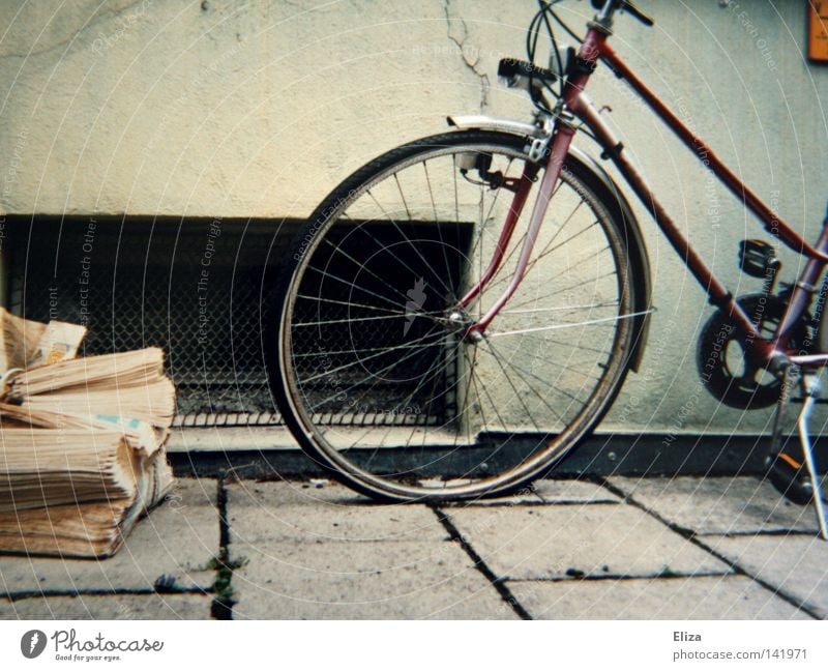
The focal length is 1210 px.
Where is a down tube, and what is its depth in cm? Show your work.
Pixel: (664, 220)
Opposite edges: (575, 97), (768, 354)
Span in the image = √((768 − 575)² + (354 − 97)²) = 321 px
Real span ≈ 55.0 cm
Distance = focal length × real span ÷ span in the image = 1210 × 55.0 ÷ 321 = 207.3 cm
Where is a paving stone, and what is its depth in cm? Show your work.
Pixel: (653, 600)
Opposite edges: (512, 593), (810, 618)
Span in the image = √((810 − 512)² + (618 − 593)²) = 299 px
Real span ≈ 43.8 cm
Distance = focal length × real span ÷ span in the image = 1210 × 43.8 ÷ 299 = 177.3 cm
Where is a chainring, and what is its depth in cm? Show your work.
Pixel: (735, 355)
Opposite edges: (721, 402), (770, 295)
Span in the image = √((770 − 721)² + (402 − 295)²) = 118 px
Real span ≈ 21.6 cm
Distance = focal length × real span ÷ span in the image = 1210 × 21.6 ÷ 118 = 221.5 cm
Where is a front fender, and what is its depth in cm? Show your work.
Pixel: (608, 199)
Opposite edges: (479, 114), (649, 329)
Span in the image = √((649 − 479)² + (329 − 114)²) = 274 px
Real span ≈ 45.7 cm
Distance = focal length × real span ÷ span in the image = 1210 × 45.7 ÷ 274 = 201.8 cm
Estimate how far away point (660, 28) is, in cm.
227.7
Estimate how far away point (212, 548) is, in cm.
182.4
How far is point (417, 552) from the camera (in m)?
1.855
